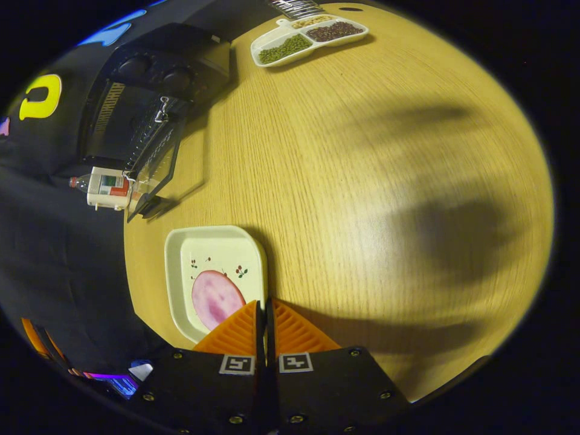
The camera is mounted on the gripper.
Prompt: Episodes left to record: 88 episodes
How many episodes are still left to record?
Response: There are 88 episodes left to record.

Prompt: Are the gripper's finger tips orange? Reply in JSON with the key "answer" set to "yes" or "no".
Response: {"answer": "yes"}

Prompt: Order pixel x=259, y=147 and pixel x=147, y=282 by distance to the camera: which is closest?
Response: pixel x=259, y=147

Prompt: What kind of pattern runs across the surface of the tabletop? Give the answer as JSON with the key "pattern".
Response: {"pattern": "wood grain"}

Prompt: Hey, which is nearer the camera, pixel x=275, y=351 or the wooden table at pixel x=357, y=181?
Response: pixel x=275, y=351

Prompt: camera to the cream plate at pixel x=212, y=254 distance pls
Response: approximately 18.0 centimetres

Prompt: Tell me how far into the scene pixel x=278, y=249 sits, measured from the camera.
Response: approximately 14.7 centimetres

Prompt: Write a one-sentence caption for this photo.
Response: A robot gripper reaches toward a pale tray holding a round pink item on a wooden table, with an open black oven nearby.

